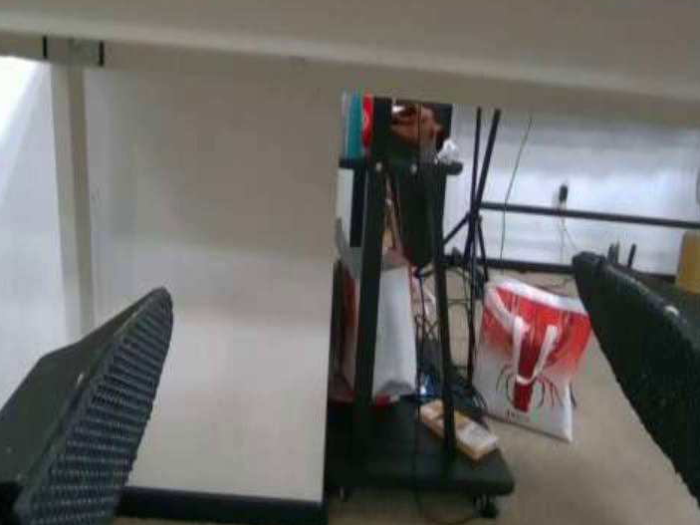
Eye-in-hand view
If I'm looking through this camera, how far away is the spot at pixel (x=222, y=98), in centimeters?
82.4 centimeters.
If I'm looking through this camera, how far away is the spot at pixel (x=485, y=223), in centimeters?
294.0 centimeters.
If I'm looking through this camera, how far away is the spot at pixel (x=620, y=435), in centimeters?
146.4 centimeters.
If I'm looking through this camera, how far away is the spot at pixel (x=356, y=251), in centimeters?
125.2 centimeters.
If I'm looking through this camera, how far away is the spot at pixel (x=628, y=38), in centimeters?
29.9 centimeters.
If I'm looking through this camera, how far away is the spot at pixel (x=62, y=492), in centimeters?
7.1 centimeters.
